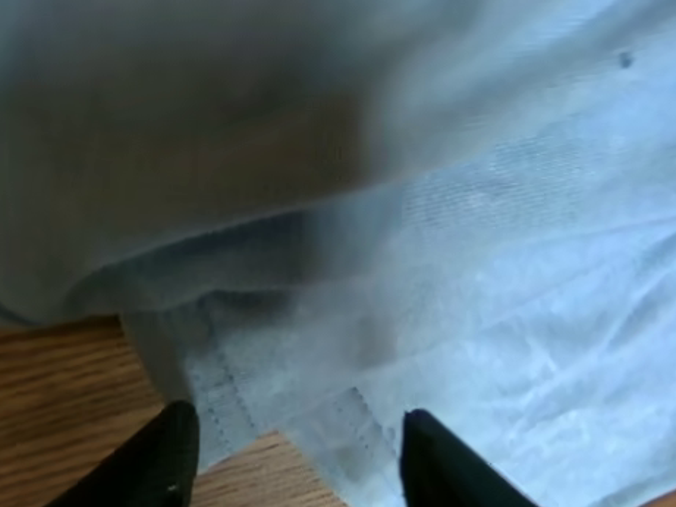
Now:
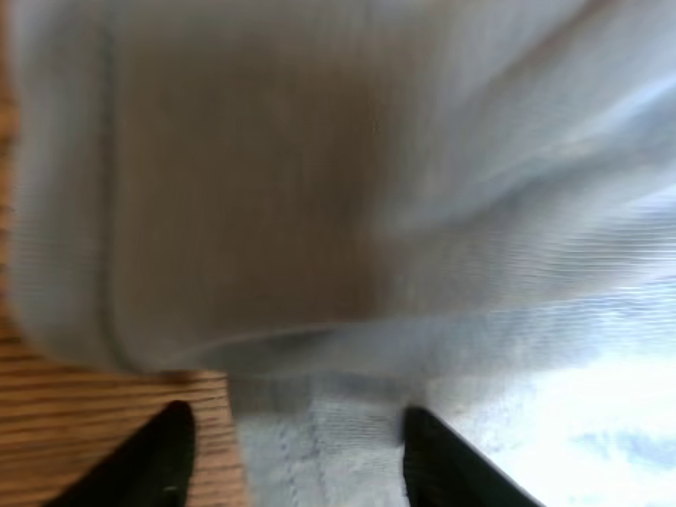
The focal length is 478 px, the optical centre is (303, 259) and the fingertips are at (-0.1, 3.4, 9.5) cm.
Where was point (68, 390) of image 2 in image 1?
out of view
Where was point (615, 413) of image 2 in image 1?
[522, 297]
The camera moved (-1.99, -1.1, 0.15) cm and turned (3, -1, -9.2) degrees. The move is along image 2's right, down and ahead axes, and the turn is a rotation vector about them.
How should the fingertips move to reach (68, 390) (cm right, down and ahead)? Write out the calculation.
In image 1: out of view, so can't triangulate
Depth by eye ~ 10.4 cm
Right of the camera = (x - centre x) * depth / focal length = (68 - 303) * 10.4 / 478 = -5.1 cm
Down from the camera = (y - centre y) * depth / focal length = (390 - 259) * 10.4 / 478 = 2.9 cm
From the fingertips = (right, down, depth) - fingertips = (-5.1, 2.9, 10.4) - (-0.1, 3.4, 9.5) = (-5.0, -0.5, 0.9) cm
If I closed now, would that point be between the fingertips? no
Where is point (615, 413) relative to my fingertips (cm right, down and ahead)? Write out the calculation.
In image 1: (522, 297)
Lens distortion: small
With the camera's turn undone = (522, 297) rotated by (-3, 1, 9.2) degrees = (523, 358)
Parallax in x = 523 - 615 = -92 px
Pixels from centre = 523 - 303 = 220 px
Depth = (focal length * move right - pixels from centre * move ahead) / parallax = (478 * (-1.99) - 220 * 0.15) / (-92) = (-951.22 - 33) / (-92) = -984.22 / (-92) = 10.7 cm
Right of the camera = (x - centre x) * depth / focal length = (615 - 303) * 10.7 / 478 = 7.0 cm
Down from the camera = (y - centre y) * depth / focal length = (413 - 259) * 10.7 / 478 = 3.4 cm
From the fingertips = (right, down, depth) - fingertips = (7.0, 3.4, 10.7) - (-0.1, 3.4, 9.5) = (7.1, 0.0, 1.2) cm
If I closed now, would that point be between the fingertips? no
